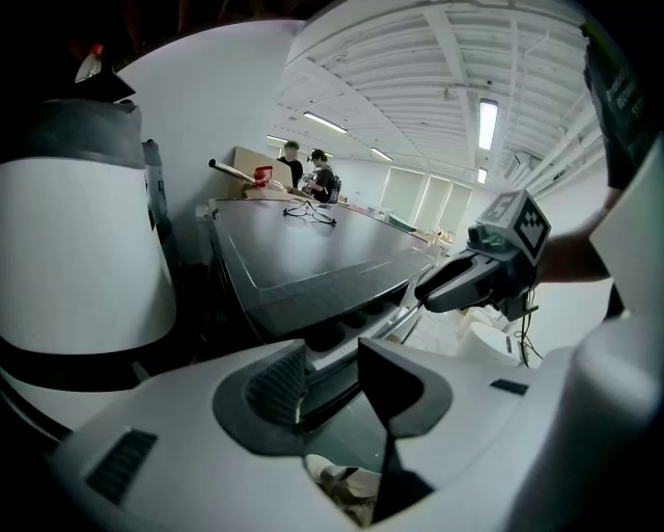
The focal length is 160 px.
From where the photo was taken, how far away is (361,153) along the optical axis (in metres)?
5.083

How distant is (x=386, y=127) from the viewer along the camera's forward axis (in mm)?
2933

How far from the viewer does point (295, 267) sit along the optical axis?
18.7cm

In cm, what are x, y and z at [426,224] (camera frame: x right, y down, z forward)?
(367.4, -158.8, 549.9)

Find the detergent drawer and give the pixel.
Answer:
(348, 325)

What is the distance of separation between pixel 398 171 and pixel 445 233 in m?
2.950

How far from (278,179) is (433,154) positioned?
15.334 ft

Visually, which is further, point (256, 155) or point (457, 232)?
point (457, 232)

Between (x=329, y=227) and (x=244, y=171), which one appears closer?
(x=329, y=227)

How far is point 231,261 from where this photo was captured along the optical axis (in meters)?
0.163

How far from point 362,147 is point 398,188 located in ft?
6.842

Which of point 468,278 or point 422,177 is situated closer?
point 468,278

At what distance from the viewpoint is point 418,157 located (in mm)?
4105

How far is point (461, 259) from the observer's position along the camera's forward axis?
19.2 cm

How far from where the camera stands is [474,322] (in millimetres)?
1254

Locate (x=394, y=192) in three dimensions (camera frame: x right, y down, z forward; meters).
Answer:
(2.416, -2.855, 5.585)

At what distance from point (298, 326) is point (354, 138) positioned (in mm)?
5734

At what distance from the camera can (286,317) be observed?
0.118 metres
